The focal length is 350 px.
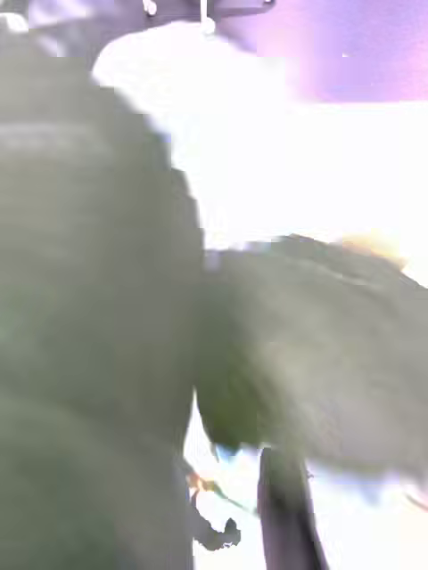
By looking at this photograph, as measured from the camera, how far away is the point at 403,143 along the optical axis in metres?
0.420

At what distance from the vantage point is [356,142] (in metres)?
0.430

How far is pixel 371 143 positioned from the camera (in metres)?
0.426

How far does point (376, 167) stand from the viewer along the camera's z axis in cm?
41.0
